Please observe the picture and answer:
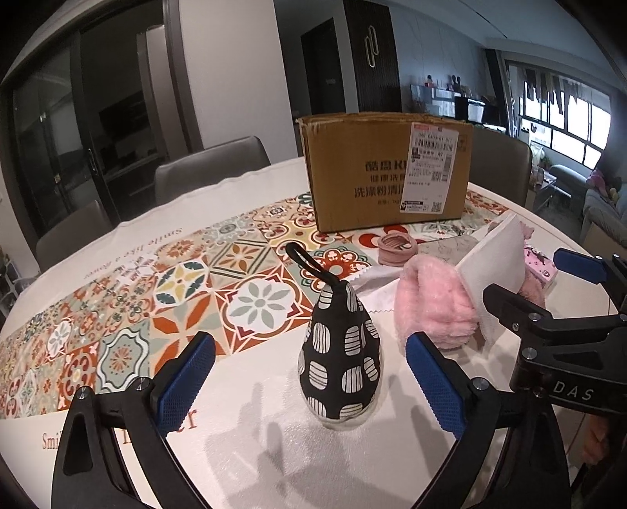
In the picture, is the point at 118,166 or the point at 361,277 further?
the point at 118,166

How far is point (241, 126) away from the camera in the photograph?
1231 millimetres

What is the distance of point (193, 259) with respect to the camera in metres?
0.326

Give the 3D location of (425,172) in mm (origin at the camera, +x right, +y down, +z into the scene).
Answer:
(149, -122, 271)

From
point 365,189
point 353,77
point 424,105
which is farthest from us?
point 424,105

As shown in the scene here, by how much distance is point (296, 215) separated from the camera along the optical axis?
38.6 cm

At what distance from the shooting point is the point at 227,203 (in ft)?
1.587

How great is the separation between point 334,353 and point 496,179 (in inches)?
22.79

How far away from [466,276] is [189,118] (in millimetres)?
1498

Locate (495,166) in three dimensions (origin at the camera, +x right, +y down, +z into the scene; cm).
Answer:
(44.4, -24.0, 41.7)

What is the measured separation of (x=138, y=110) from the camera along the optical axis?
209.9 cm

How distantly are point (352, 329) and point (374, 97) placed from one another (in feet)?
9.512

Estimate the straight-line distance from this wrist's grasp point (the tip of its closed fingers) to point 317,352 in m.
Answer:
0.016

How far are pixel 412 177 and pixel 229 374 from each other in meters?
0.300

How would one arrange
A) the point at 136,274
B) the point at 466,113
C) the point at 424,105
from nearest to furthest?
the point at 136,274 → the point at 424,105 → the point at 466,113

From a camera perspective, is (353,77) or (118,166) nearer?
(353,77)

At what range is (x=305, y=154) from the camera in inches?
10.21

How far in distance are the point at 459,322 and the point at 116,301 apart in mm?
414

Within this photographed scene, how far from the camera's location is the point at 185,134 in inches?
45.03

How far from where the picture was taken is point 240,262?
0.302m

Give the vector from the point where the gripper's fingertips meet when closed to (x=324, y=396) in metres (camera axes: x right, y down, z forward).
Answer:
(0.008, 0.042, -0.003)

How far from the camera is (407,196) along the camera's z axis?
293 millimetres

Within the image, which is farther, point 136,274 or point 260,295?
point 136,274

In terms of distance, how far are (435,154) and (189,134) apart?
1.372 metres

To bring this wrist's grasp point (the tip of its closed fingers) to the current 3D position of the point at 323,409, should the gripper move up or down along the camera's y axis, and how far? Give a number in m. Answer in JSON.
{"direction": "down", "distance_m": 0.052}

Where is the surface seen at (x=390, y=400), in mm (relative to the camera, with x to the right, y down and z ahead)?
(57, 96, 146)

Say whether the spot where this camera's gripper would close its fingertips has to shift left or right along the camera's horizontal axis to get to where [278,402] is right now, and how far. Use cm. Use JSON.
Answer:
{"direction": "left", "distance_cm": 2.4}
